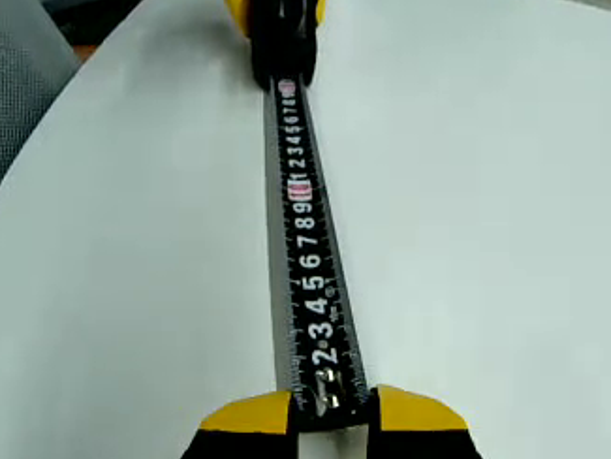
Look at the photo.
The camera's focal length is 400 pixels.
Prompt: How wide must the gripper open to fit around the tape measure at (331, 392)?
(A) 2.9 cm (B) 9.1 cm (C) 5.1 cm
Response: (A)

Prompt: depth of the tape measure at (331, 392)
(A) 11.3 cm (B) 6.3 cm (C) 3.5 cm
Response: (A)

